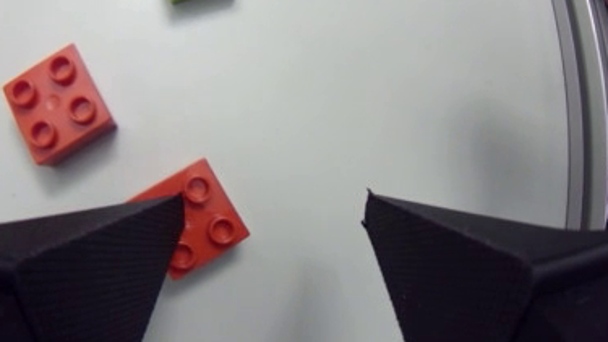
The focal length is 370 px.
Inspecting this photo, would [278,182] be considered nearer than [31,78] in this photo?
No

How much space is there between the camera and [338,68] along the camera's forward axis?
6.34 inches

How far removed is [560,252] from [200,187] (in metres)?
0.109

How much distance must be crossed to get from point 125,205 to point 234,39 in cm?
8.4

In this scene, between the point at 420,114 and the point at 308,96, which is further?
the point at 420,114

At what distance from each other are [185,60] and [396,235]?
101mm

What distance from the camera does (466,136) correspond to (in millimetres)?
192

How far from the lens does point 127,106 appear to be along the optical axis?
0.126 metres

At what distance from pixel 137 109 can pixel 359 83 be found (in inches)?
3.85

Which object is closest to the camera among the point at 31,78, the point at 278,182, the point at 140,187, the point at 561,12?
the point at 31,78

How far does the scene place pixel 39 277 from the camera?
0.164 feet

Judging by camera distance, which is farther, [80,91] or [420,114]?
[420,114]

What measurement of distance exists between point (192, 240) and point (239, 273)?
0.101ft

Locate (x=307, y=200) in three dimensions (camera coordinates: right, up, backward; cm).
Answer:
(0.1, -1.2, -15.4)

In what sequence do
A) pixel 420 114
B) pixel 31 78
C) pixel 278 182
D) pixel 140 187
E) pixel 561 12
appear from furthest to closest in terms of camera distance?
1. pixel 561 12
2. pixel 420 114
3. pixel 278 182
4. pixel 140 187
5. pixel 31 78

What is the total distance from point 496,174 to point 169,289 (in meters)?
0.186

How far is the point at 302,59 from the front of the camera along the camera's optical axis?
154mm

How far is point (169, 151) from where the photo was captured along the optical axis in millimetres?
133

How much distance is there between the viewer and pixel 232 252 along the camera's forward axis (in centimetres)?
14.2

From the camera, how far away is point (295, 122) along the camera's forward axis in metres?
0.152

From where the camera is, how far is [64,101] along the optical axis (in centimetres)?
10.1

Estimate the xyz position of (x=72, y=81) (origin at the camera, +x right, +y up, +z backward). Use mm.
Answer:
(-76, 27, -101)

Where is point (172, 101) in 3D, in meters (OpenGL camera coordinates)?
(-0.050, 0.026, -0.133)
